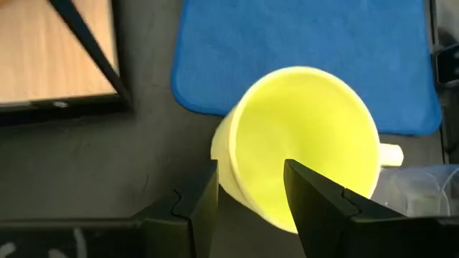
Query: Swinging the camera right or left would put the handle farther from the centre of view. Which is it?
a. right b. left
Result: b
Query: Would the handle appear on the left or right if this photo were shown mirrored?
a. right b. left
Result: b
